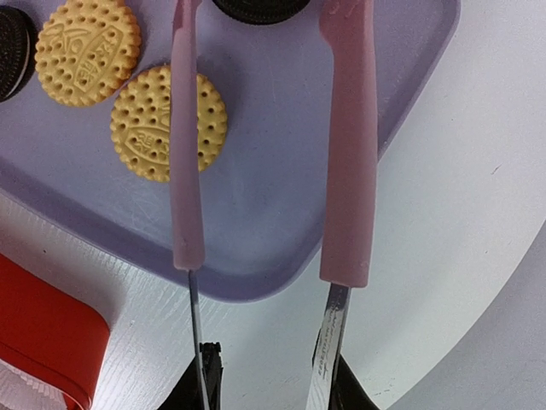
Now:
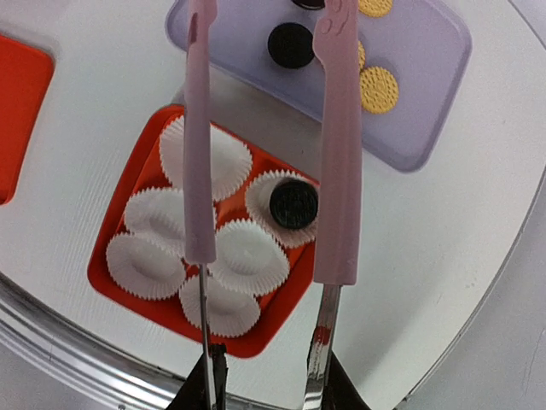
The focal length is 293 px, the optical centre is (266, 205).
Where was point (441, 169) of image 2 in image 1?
hidden
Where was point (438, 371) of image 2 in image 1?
out of view
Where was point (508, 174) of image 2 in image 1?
[480, 255]
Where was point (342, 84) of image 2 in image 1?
moved
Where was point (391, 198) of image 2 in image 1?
[222, 324]
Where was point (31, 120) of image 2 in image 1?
out of view
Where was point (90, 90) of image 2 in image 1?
out of view
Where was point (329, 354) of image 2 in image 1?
on the gripper
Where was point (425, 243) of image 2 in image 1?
[298, 369]
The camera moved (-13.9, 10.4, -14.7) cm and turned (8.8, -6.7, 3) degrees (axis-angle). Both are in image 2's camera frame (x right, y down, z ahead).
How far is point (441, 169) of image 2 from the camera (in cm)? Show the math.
Same point in image 1: hidden, so can't triangulate
Estimated depth: about 30.1 cm
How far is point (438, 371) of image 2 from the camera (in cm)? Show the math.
Same point in image 1: out of view, so can't triangulate
Estimated depth: about 37.5 cm
